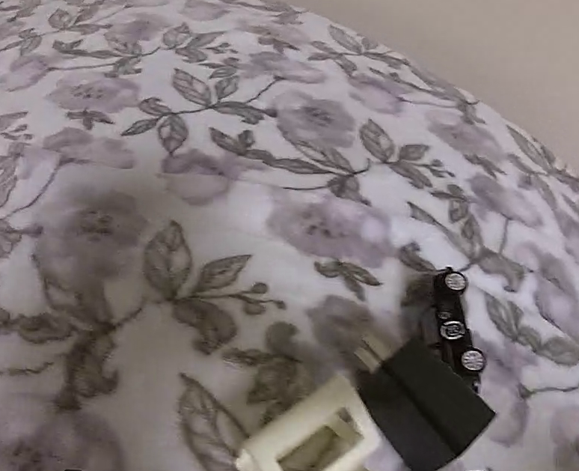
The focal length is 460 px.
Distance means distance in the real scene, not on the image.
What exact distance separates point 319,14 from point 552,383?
44.9cm

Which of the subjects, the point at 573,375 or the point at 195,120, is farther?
the point at 195,120

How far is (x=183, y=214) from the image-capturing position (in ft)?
0.814

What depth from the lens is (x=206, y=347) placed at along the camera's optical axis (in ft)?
0.663

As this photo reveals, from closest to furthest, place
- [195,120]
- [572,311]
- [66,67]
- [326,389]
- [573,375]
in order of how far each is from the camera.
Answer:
[326,389]
[573,375]
[572,311]
[195,120]
[66,67]

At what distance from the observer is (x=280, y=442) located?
5.98 inches

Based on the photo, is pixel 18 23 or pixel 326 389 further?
pixel 18 23

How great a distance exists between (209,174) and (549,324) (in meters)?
0.230

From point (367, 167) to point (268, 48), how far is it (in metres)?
0.174

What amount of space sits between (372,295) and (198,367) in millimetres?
101

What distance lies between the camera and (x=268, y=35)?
1.392 ft

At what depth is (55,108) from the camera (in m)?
0.299

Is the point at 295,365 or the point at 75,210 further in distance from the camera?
the point at 75,210

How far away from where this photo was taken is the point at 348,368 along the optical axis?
0.690 feet

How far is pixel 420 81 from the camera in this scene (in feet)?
1.401

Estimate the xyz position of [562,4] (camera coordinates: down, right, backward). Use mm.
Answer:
(-243, 259, -350)

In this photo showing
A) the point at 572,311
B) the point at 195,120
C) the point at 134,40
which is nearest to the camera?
the point at 572,311

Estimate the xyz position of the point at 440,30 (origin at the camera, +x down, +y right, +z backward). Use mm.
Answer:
(-224, 155, -435)

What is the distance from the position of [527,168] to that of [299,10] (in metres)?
0.300

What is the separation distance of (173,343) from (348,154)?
7.23 inches

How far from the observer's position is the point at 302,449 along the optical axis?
0.173m

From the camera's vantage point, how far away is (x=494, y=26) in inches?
15.83

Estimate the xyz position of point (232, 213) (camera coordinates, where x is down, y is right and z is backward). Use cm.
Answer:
(-1.3, -3.1, -25.2)
